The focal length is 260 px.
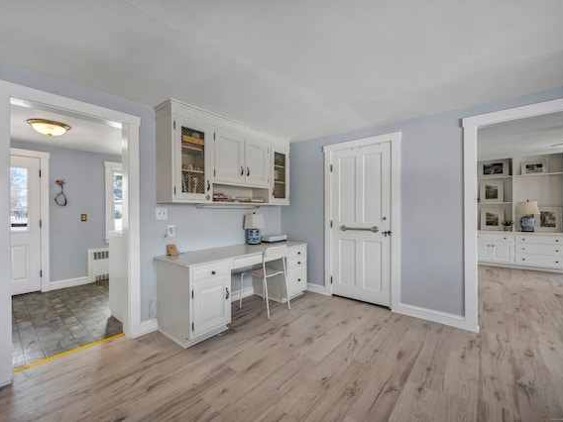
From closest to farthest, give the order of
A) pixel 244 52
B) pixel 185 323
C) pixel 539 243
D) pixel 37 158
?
pixel 244 52 → pixel 185 323 → pixel 37 158 → pixel 539 243

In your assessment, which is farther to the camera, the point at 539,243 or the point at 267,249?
the point at 539,243

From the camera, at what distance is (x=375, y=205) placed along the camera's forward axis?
137 inches

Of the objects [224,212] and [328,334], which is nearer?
[328,334]

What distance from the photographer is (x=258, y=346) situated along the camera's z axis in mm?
2448

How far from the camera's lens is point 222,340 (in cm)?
254

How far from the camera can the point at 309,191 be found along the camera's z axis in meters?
4.07

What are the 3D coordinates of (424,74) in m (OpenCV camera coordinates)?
(1.15, -1.10, 2.21)

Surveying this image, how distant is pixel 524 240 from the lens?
5571mm

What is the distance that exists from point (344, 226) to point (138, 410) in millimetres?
2931

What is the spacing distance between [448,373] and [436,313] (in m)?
1.05

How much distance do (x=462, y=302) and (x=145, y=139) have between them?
375 cm

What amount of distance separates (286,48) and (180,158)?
1451mm

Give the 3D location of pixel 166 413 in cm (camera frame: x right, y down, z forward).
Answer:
(-73, 127, 162)

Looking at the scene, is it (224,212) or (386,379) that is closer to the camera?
(386,379)

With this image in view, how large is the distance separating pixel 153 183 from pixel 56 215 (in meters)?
2.70

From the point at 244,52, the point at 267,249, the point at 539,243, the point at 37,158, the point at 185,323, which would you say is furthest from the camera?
the point at 539,243

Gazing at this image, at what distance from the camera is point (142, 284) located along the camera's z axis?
2.61 metres

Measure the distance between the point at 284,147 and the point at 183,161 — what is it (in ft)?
5.68

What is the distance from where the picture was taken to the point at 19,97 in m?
1.88

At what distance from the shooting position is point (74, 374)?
76.6 inches

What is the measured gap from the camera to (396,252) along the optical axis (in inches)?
129

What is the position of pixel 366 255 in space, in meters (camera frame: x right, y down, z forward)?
(1.10, 0.58, 3.55)
